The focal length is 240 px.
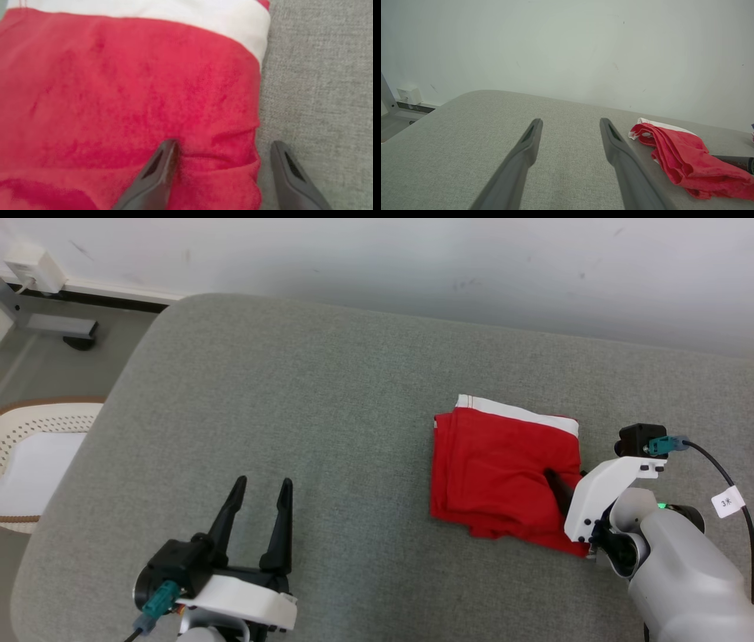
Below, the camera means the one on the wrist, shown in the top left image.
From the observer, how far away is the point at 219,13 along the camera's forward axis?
10.8 centimetres

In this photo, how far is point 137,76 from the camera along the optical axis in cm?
11.5

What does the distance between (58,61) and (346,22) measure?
13.7 cm

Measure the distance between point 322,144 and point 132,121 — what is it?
7.9 centimetres

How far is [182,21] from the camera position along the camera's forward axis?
0.115 m

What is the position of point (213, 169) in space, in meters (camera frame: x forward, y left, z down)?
(0.090, -0.010, 0.024)

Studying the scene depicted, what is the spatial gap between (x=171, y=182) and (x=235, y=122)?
0.032 meters

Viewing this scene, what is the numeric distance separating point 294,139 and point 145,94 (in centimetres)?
6.7

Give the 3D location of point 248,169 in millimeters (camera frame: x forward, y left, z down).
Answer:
(85, -23, 24)

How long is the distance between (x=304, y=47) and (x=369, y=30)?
1.09 inches

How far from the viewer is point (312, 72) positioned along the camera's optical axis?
0.310 feet

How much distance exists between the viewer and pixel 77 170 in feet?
0.361

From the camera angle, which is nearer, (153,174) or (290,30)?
(153,174)

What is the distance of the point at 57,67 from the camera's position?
12.8cm

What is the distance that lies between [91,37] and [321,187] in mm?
123

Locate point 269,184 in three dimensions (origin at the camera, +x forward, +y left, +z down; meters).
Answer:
(0.088, -0.032, 0.031)

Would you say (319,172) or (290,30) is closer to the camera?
(319,172)

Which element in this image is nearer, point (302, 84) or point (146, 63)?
point (302, 84)

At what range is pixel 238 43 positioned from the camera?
101mm

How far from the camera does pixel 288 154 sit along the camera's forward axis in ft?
0.269

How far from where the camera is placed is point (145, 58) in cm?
11.6
